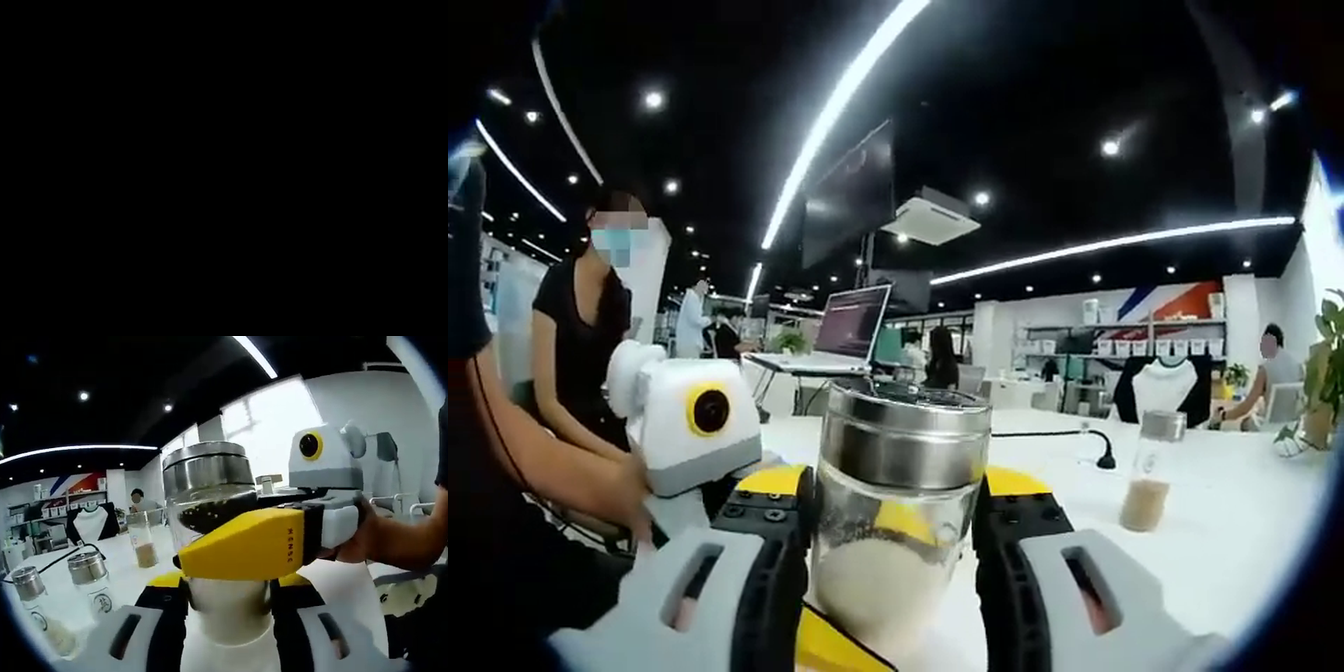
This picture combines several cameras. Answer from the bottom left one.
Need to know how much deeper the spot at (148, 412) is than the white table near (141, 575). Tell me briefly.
Just about 7.7 feet.
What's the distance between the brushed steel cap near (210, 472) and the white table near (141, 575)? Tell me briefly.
It comes to 0.9 feet.
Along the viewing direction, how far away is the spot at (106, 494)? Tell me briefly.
It's roughly 12.7 feet from the lens.
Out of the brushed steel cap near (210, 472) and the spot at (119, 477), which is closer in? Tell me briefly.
Looks like the brushed steel cap near (210, 472).
